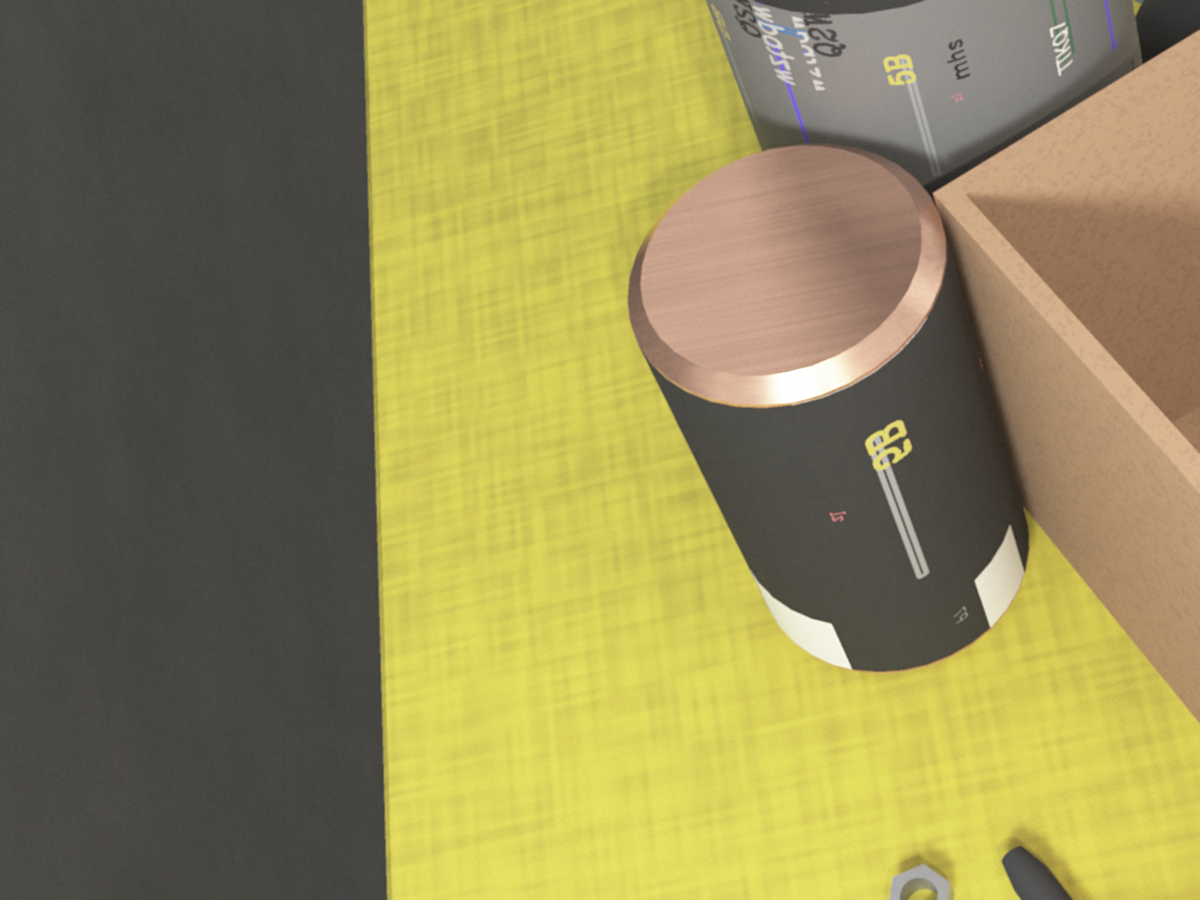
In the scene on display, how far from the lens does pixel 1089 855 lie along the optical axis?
1.579 ft

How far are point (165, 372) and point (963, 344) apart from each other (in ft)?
1.69

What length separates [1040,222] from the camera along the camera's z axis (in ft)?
1.49

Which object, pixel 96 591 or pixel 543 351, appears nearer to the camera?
pixel 543 351

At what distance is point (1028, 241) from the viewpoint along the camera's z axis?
0.46 meters

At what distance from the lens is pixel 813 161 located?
45.2 centimetres

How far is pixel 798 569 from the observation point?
48.3cm

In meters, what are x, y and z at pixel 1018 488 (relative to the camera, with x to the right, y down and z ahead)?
(0.101, 0.009, 0.528)

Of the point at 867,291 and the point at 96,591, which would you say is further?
the point at 96,591

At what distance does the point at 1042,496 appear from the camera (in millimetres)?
508

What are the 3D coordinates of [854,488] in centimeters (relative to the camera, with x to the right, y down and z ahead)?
(5.2, 0.8, 45.1)

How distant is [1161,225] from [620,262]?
18.4 cm

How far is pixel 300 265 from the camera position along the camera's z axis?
1.10 m

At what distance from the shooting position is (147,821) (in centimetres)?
78.0

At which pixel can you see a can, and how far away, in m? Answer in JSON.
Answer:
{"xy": [836, 402], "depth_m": 0.427}

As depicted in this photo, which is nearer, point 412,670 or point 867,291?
point 867,291

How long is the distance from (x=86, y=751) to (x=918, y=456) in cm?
39.5

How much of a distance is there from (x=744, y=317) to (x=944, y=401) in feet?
0.15
